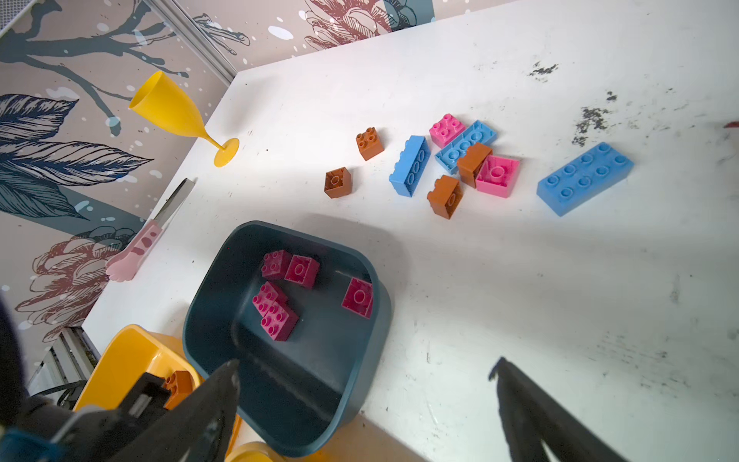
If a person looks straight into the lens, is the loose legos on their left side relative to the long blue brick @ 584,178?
no
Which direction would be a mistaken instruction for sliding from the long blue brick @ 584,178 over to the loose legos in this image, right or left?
right
